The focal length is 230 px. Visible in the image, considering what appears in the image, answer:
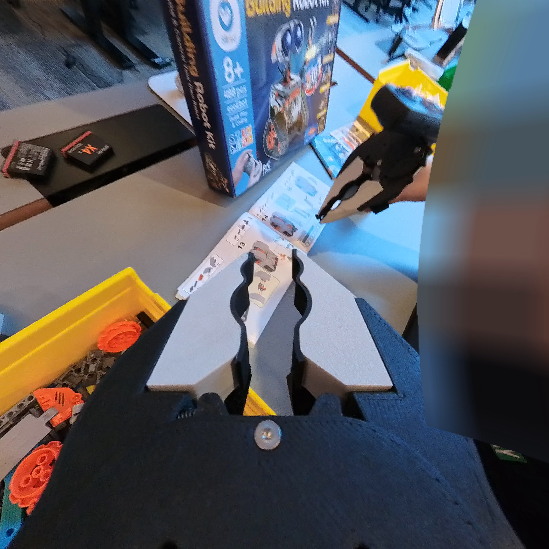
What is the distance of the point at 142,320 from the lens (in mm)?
264

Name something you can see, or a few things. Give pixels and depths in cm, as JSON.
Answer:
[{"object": "upright kit box", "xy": [255, 89], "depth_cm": 30.9}, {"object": "yellow parts bin", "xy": [74, 309], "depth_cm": 18.3}]

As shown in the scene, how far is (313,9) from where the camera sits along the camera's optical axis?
332 mm

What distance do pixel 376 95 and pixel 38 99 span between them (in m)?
1.735

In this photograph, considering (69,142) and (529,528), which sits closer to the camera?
(529,528)

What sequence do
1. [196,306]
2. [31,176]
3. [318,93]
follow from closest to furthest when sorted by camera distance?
[196,306]
[31,176]
[318,93]

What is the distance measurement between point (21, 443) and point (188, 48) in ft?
1.323

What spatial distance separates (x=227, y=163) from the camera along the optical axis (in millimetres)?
327

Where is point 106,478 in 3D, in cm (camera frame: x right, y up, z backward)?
(-3.2, -3.9, -4.4)

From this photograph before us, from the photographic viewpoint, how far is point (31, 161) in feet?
0.998

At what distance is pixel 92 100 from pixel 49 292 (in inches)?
13.50

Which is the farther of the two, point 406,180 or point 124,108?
point 124,108

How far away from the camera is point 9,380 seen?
0.599ft

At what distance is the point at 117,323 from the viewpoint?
0.237 meters

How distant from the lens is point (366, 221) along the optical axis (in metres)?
0.486

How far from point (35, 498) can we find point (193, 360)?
0.790 ft

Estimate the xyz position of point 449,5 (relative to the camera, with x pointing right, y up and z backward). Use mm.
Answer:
(757, 1164, -997)

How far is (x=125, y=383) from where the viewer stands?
65 millimetres
